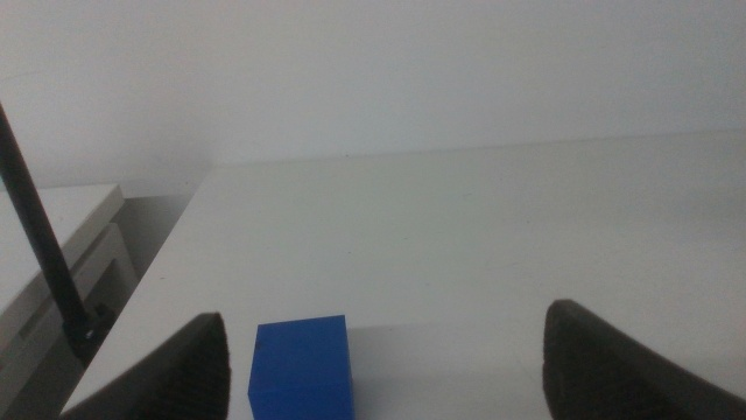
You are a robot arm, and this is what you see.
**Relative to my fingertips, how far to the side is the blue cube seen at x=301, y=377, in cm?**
Maybe 4.0 centimetres to the left.

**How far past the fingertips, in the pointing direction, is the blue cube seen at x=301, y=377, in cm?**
Still 12.3 centimetres.

